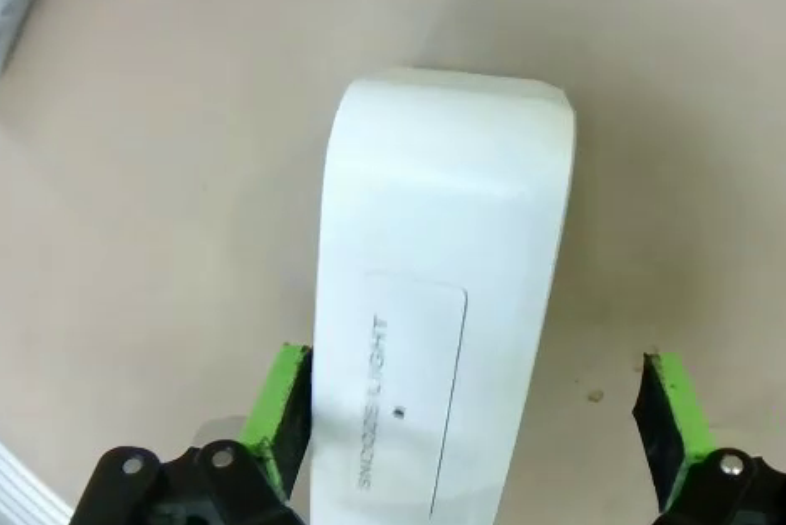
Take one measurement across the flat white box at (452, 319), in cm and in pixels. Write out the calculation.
Actual size ≈ 4.8 cm
Endpoints: (316, 305), (541, 329)
Size in pixels = √((541 − 316)² + (329 − 305)²) = 226 px
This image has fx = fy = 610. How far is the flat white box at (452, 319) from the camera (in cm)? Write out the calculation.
Distance from the camera = focal length × actual size ÷ size in pixels = 610 × 4.8 ÷ 226 = 13.0 cm
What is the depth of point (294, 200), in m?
0.193
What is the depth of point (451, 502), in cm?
13.6
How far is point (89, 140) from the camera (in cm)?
19.6
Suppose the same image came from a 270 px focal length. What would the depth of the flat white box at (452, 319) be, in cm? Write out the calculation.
Distance from the camera = focal length × actual size ÷ size in pixels = 270 × 4.8 ÷ 226 = 5.7 cm
